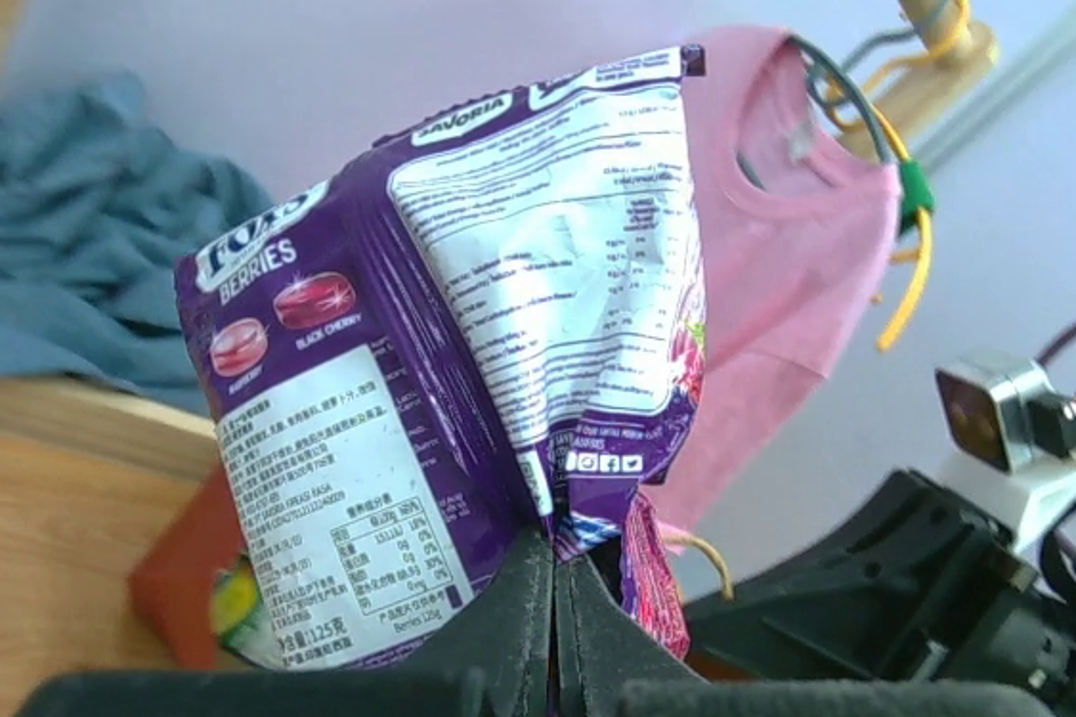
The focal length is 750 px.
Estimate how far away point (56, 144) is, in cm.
47.5
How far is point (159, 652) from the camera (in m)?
0.447
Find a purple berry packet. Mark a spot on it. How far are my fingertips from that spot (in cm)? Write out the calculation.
Where the fingertips would meet: pixel (554, 555), depth ~ 14.9 cm
Purple berry packet: pixel (446, 345), depth ~ 13.4 cm
Ahead = object depth - fingertip depth = 13.4 - 14.9 = -1.5 cm
Right of the fingertips ~ -1.9 cm
Down from the fingertips ~ -4.0 cm
Straight-line distance = sqrt(ahead**2 + right**2 + down**2) = sqrt((-1.5)**2 + (-1.9)**2 + (-4.0)**2) = 4.7 cm
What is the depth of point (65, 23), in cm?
52.7
